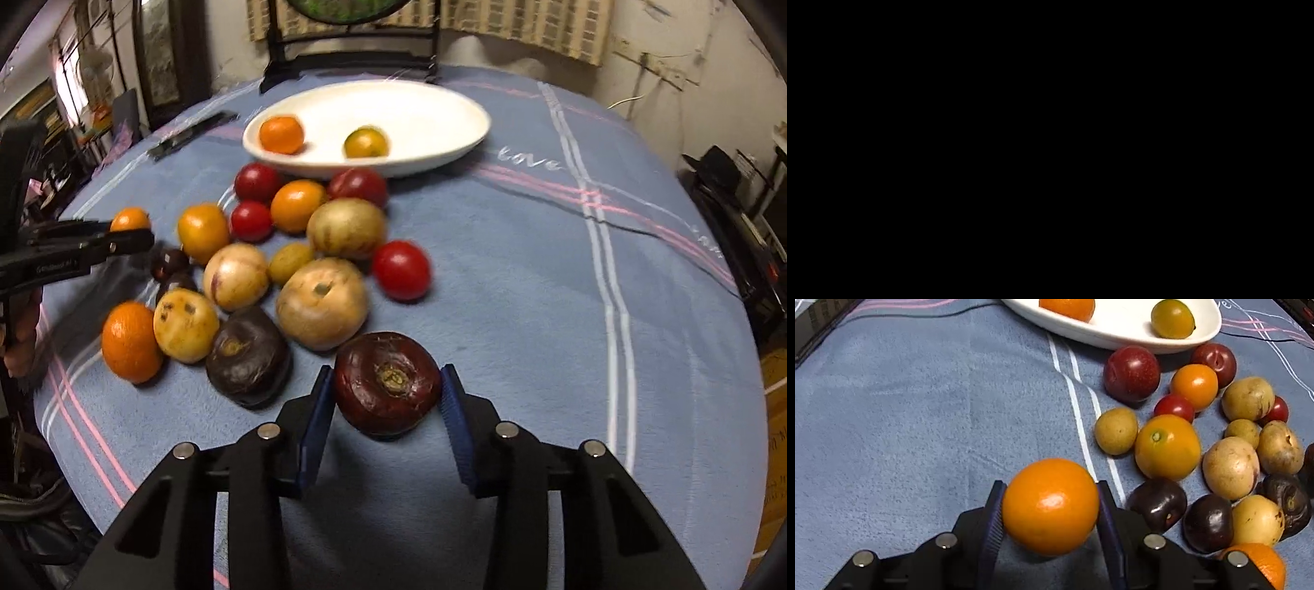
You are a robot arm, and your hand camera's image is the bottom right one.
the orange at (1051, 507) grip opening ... 3.5cm
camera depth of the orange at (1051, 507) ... 9.3cm
